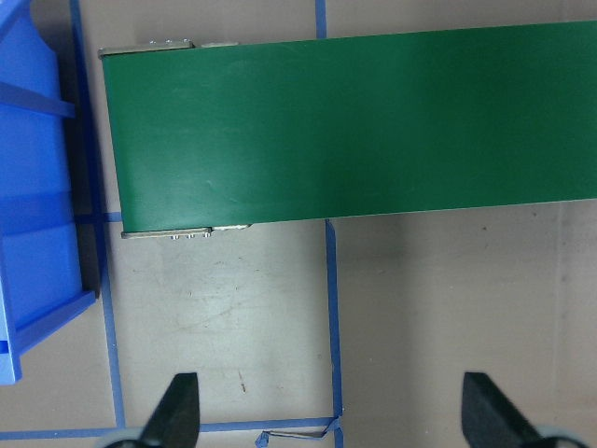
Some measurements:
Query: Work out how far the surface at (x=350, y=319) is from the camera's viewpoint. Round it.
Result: 47 centimeters
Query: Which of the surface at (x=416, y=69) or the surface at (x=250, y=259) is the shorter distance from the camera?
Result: the surface at (x=416, y=69)
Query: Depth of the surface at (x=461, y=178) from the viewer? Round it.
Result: 38 centimeters
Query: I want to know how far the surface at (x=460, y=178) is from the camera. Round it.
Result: 38 centimeters
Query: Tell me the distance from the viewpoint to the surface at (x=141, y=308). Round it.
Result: 47 centimeters
